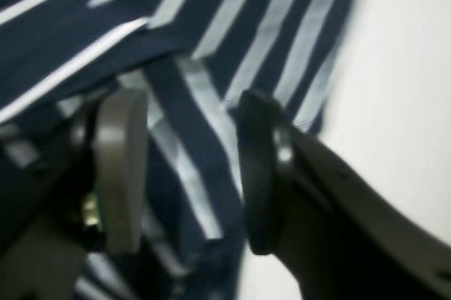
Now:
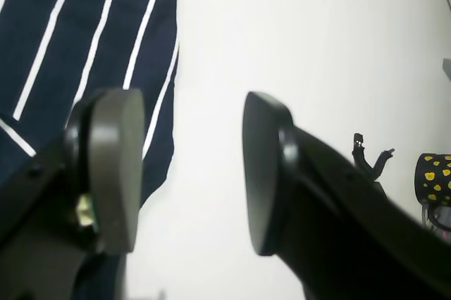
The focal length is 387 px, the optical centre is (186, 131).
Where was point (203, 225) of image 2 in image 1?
hidden
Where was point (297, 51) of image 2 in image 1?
[449, 43]
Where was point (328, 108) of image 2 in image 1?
out of view
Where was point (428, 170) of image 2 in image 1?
out of view
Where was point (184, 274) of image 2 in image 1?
hidden
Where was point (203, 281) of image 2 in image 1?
hidden
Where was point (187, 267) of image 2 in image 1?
hidden
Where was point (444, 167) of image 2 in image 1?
out of view
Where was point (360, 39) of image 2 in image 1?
out of view
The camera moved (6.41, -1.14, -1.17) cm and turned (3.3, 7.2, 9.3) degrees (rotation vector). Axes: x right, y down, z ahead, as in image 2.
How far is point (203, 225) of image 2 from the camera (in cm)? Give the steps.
Same point in image 1: hidden, so can't triangulate
Depth by eye ≈ 29.1 cm
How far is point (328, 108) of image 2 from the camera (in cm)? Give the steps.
Same point in image 1: out of view, so can't triangulate
Depth by eye ≈ 42.0 cm
